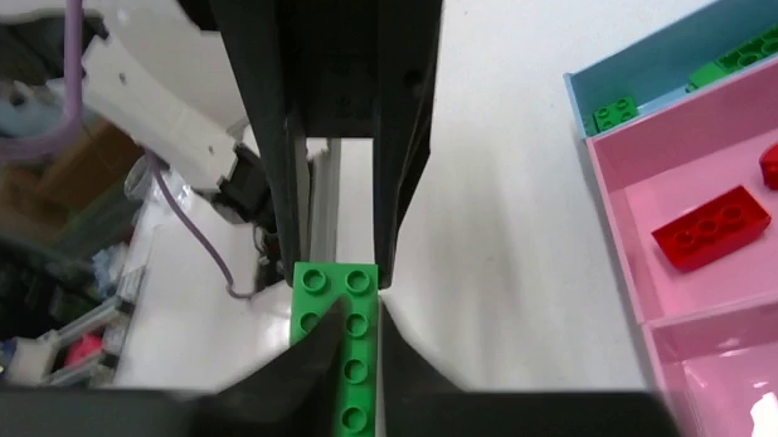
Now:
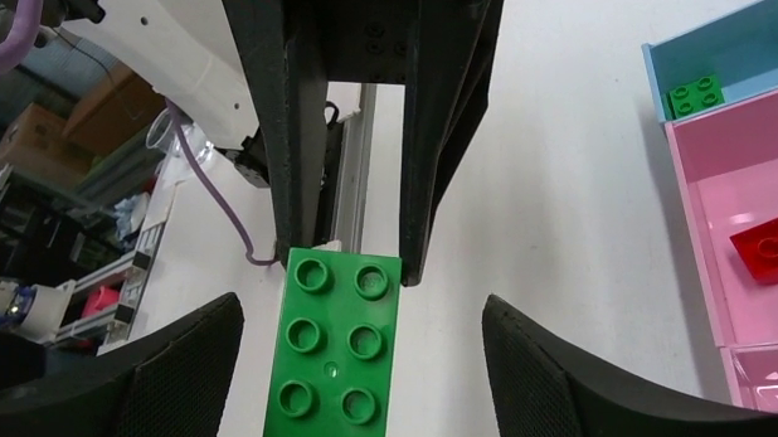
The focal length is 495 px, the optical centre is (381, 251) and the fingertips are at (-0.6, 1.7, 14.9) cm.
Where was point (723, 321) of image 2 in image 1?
[646, 304]
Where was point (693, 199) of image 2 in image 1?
[615, 203]
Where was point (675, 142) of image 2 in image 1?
[595, 155]
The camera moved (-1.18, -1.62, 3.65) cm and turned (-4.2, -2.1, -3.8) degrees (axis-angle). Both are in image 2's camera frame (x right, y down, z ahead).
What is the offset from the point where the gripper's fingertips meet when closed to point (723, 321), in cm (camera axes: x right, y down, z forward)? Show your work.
Match in image 1: (646, 304)
Lens distortion: small
Corrected for the turn = (646, 304) rotated by (4.2, 2.1, 3.8) degrees = (665, 287)
Shift in x = 665 - 723 = -58 px
Pixels from centre = 665 - 381 = 284 px
Depth = (focal length × move right - pixels from centre × move ahead) / shift = (495 × (-1.18) - 284 × 3.65) / (-58) = (-584.1 - 1036.6) / (-58) = -1620.7 / (-58) = 27.9 cm
Right of the camera ≈ 19.5 cm
Down from the camera ≈ 4.0 cm
From the fingertips = (right, down, depth) - fingertips = (19.5, 4.0, 27.9) - (-0.6, 1.7, 14.9) = (20.1, 2.3, 13.0) cm
Is that point where the fingertips would close? no
